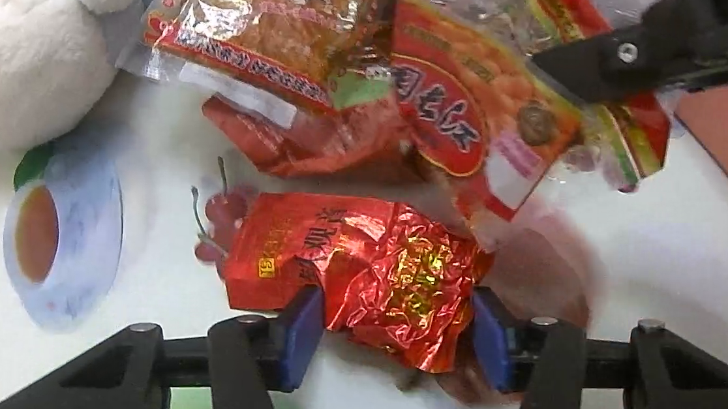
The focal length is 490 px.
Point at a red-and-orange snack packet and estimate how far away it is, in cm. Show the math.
Pixel: (396, 276)
Opposite edges: (335, 330), (379, 199)
Span in pixels = sqrt((379 - 335)^2 + (330 - 199)^2) = 138 px
Physical span: about 4.7 cm
Depth = focal length * physical span / span in pixels = 490 * 4.7 / 138 = 16.7 cm
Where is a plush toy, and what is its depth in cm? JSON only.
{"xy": [23, 49], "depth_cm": 15.4}
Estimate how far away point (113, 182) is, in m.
0.205
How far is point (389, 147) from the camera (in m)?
0.197
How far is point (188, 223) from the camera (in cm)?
19.9
